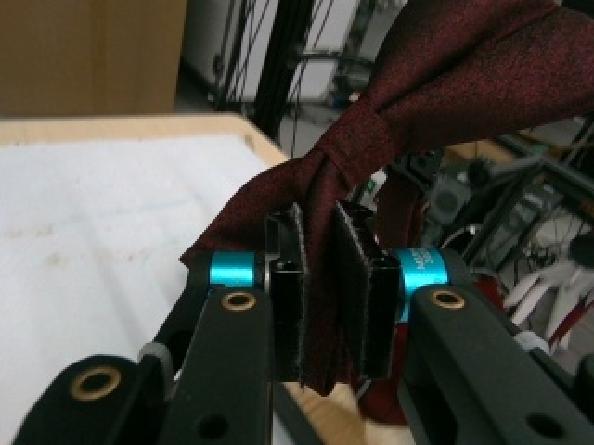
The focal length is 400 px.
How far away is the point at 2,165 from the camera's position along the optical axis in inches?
14.54

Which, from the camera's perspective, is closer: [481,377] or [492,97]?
[481,377]

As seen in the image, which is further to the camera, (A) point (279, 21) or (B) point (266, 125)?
(B) point (266, 125)

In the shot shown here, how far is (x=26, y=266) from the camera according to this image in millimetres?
289

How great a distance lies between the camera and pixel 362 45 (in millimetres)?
2957

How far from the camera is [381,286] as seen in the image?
2.98 inches

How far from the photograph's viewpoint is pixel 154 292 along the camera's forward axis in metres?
0.306

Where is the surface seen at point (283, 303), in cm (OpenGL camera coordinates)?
(-0.3, -1.6, -7.8)

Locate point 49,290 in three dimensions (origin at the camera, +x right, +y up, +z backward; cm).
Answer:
(-17.8, -4.9, -27.9)

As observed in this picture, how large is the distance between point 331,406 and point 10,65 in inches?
72.74

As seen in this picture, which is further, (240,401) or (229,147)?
(229,147)

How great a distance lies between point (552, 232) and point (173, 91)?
201.0cm

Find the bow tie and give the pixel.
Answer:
(439, 102)

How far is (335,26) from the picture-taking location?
2251mm

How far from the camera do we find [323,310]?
0.094m

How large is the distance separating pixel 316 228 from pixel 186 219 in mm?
312

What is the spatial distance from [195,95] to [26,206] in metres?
2.008

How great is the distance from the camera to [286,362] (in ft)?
0.264
